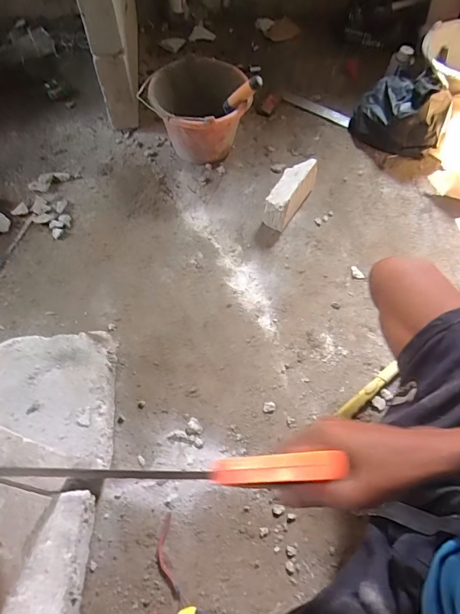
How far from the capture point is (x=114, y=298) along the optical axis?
0.84m

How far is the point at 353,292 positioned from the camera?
33.96 inches

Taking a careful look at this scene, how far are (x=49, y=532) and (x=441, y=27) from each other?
150.7 cm

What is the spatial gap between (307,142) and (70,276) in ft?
2.43

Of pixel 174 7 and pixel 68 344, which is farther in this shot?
pixel 174 7

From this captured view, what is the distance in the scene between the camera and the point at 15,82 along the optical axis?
3.965 ft

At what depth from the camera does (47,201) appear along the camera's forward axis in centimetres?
97.2

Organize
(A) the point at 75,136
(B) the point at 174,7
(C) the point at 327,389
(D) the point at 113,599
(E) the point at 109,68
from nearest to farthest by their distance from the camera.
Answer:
(D) the point at 113,599 → (C) the point at 327,389 → (E) the point at 109,68 → (A) the point at 75,136 → (B) the point at 174,7

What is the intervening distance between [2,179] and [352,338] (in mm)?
992

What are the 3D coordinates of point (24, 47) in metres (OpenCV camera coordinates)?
(-0.695, -0.880, 1.285)

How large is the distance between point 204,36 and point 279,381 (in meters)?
1.27

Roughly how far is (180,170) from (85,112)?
0.39 metres

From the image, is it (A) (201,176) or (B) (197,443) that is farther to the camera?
(A) (201,176)

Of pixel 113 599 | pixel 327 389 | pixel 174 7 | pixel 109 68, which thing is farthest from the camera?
pixel 174 7

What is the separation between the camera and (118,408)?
72.9 cm

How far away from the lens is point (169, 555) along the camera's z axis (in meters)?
0.62

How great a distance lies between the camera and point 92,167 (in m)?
1.03

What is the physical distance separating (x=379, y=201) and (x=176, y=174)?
0.54 meters

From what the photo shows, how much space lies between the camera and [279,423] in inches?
28.41

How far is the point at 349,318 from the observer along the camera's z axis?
83.1 centimetres

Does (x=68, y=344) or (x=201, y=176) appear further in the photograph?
(x=201, y=176)

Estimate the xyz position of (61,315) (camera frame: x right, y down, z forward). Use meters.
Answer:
(-0.366, 0.019, 0.825)

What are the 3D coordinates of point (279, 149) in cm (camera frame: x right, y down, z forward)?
(13.9, -44.6, 107.4)
